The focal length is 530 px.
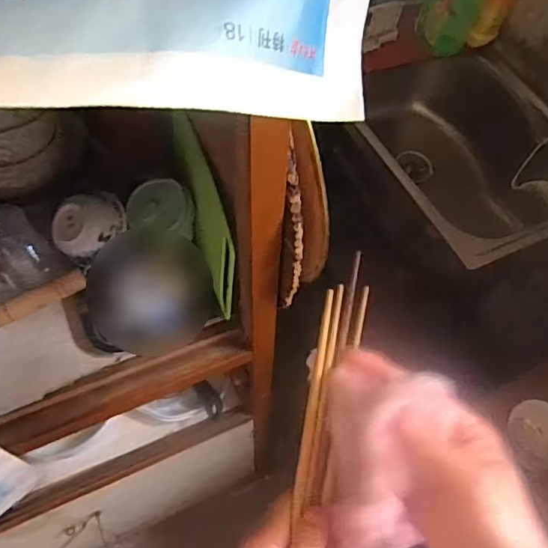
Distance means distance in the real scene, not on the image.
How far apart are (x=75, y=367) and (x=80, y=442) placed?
237mm

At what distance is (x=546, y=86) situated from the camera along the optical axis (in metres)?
0.994

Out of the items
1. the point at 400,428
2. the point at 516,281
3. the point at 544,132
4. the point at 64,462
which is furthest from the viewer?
the point at 516,281

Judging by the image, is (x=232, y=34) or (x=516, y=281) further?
(x=516, y=281)

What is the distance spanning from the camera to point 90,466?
805 millimetres

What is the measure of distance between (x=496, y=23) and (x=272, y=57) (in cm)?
96.0

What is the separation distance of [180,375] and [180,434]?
25.4cm

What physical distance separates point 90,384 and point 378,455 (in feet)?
1.336

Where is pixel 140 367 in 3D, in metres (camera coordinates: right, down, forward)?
(-0.155, 0.109, 0.629)

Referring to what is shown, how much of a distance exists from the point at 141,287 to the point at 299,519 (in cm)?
35.7

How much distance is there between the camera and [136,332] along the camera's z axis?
628 mm

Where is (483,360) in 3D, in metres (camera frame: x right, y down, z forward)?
(0.631, 0.259, 1.526)

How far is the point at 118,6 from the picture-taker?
0.198 m

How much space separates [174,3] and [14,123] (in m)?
0.477

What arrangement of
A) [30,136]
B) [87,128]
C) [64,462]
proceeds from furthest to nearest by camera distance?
[64,462]
[87,128]
[30,136]

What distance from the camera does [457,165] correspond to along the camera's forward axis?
109.7 cm

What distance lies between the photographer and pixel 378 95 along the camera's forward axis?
114.4cm

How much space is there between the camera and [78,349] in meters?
0.632

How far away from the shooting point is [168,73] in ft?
0.637

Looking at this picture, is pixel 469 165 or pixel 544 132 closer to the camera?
pixel 544 132

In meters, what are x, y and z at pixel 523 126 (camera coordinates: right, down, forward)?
(0.496, -0.293, 1.008)

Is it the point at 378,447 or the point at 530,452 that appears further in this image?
the point at 530,452

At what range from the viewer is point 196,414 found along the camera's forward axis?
849 millimetres
